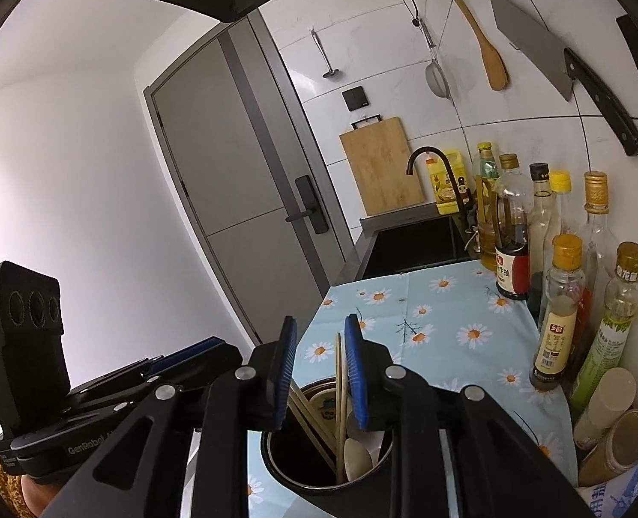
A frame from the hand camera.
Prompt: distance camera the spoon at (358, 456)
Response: About 13.6 cm

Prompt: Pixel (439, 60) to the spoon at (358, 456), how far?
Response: About 108.0 cm

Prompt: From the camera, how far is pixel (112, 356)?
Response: About 91.7 cm

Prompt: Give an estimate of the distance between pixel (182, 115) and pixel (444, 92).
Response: About 132.9 cm

